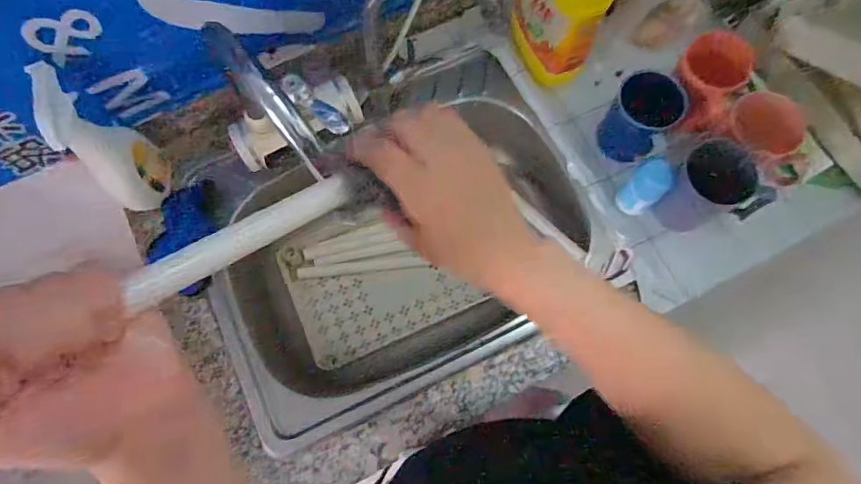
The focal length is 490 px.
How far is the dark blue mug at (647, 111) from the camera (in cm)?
64.0
